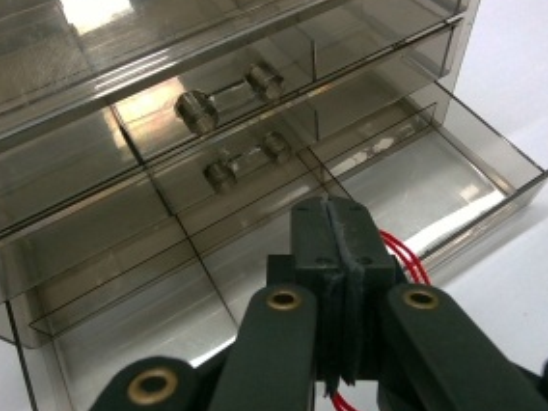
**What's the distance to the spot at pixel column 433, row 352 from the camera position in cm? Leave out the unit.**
6

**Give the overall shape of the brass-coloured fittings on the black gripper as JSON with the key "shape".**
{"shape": "round"}

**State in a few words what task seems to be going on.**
Opening or closing a clear drawer

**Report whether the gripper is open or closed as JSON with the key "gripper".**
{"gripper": "closed"}

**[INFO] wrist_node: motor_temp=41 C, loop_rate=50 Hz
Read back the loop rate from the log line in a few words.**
50 Hz

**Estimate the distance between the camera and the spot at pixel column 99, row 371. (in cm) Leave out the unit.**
18

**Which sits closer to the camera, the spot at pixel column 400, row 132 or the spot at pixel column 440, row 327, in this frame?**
spot at pixel column 440, row 327

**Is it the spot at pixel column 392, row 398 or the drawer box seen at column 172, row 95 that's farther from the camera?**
drawer box seen at column 172, row 95

